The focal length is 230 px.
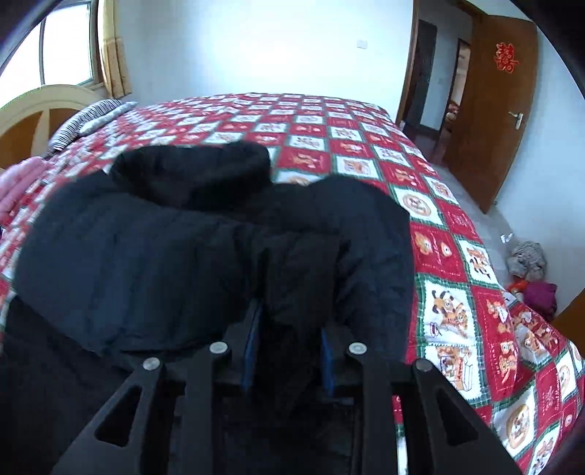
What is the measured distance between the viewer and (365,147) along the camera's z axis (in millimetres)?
432

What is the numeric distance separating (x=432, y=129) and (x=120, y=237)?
412.0 centimetres

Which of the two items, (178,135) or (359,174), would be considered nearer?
(359,174)

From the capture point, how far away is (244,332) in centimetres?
8.2

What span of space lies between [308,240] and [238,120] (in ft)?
1.858

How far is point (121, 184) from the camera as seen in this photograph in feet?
0.717

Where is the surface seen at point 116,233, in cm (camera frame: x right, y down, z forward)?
(-11.9, -1.1, 12.3)

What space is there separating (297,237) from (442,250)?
0.716 ft

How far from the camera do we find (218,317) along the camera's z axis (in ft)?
0.360

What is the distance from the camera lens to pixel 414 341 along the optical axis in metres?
0.158

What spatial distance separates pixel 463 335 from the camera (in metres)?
0.155

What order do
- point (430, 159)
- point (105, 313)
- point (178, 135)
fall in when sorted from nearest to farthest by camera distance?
point (105, 313) → point (178, 135) → point (430, 159)

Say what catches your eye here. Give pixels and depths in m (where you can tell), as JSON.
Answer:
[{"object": "open brown door", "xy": [501, 106]}, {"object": "jacket", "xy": [183, 234], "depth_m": 0.122}]

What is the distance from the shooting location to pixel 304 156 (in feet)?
1.241

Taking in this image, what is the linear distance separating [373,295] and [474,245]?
0.263 metres

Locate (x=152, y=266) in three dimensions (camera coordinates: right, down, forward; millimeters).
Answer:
(-76, 10, 111)

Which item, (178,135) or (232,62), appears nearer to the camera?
(178,135)

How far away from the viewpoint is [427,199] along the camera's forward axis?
1.015 feet
